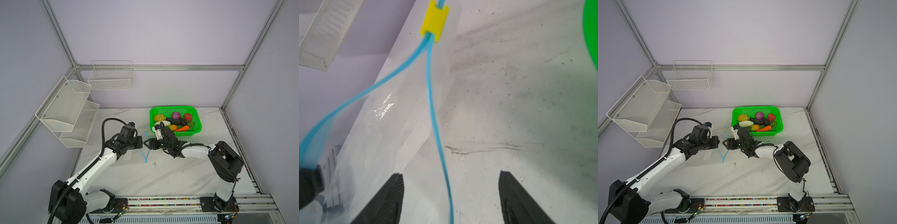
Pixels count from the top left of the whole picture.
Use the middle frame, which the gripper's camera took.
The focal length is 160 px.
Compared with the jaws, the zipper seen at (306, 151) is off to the left.
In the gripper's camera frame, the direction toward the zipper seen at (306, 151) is up.
